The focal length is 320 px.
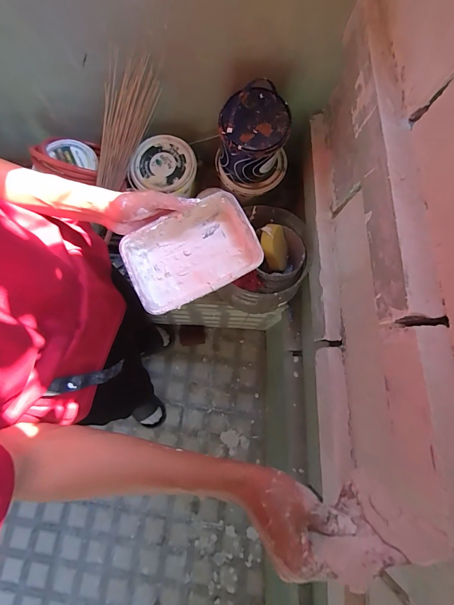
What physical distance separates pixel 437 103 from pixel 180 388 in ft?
4.075

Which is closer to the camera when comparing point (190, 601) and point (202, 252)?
point (202, 252)

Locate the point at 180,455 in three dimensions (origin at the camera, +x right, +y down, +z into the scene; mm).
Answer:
(-59, 171, 394)

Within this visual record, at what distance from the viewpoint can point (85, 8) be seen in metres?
0.512

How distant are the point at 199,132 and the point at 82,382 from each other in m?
0.732

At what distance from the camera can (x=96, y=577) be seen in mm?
1239

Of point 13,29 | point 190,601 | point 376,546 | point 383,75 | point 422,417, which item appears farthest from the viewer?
point 190,601

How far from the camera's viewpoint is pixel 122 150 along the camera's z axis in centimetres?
70.2

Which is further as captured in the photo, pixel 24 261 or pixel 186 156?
pixel 186 156

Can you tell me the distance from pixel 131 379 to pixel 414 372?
2.266ft

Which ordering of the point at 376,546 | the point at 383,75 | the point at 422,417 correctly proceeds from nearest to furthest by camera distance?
1. the point at 376,546
2. the point at 422,417
3. the point at 383,75

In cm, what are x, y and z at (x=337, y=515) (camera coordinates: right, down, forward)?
(10.9, 21.3, 37.4)

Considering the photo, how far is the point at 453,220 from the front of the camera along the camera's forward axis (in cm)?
40.8

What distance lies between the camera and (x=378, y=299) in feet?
1.541

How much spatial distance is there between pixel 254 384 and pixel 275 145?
1.014 metres

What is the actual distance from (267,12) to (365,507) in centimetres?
77.8

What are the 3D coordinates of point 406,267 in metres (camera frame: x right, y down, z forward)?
(0.220, -0.052, 0.415)

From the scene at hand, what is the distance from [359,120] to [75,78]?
0.639 metres

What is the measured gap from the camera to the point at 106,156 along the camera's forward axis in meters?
0.690

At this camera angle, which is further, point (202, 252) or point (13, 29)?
point (13, 29)

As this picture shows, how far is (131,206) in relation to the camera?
371 millimetres

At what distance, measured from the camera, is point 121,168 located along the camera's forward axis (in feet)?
2.423

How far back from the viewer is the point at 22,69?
2.067 feet
